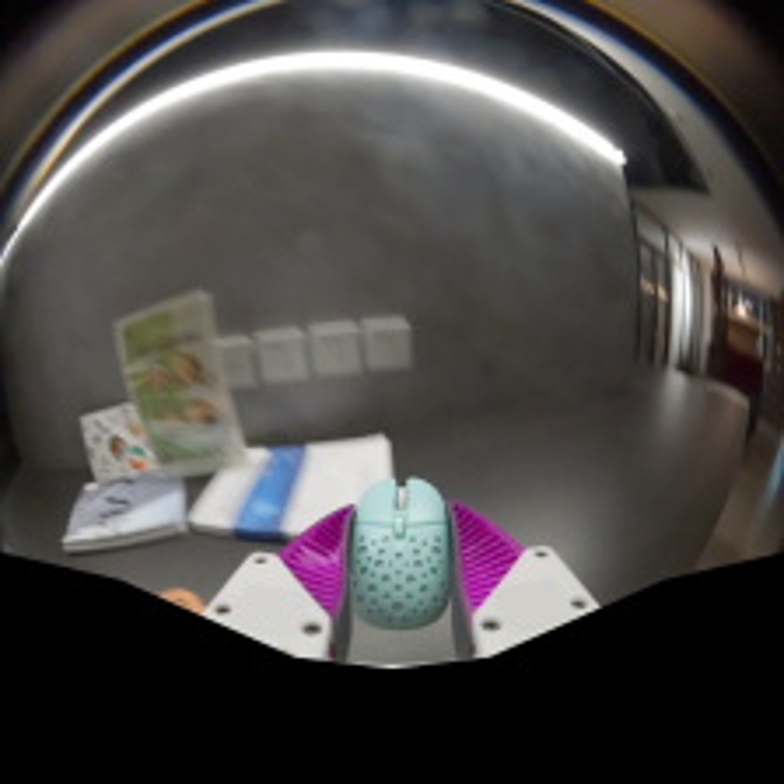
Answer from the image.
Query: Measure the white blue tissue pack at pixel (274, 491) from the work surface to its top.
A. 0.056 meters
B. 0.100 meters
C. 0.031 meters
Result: C. 0.031 meters
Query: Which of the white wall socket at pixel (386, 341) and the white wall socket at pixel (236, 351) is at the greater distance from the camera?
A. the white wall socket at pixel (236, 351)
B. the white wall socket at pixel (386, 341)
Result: B. the white wall socket at pixel (386, 341)
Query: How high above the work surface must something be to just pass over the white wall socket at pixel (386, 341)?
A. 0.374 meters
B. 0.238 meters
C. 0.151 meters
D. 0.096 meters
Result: B. 0.238 meters
